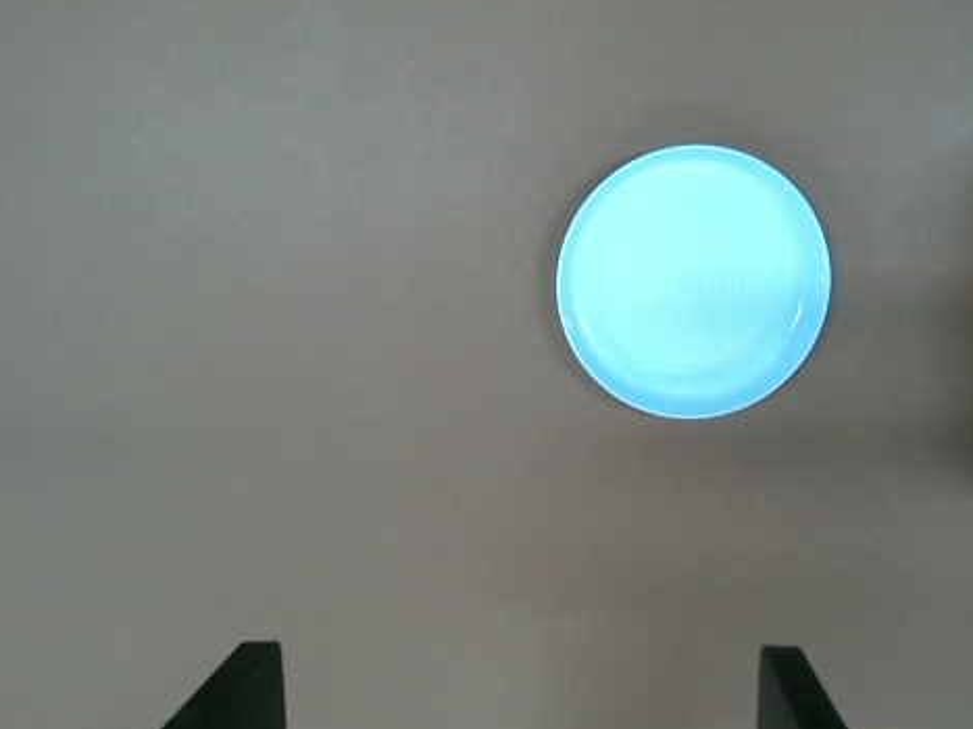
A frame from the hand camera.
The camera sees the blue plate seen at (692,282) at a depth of 56.4 centimeters.
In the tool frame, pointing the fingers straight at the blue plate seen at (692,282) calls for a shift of 9.4 centimeters to the right and 9.9 centimeters up.
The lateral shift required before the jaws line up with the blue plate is 9.4 centimeters to the right.
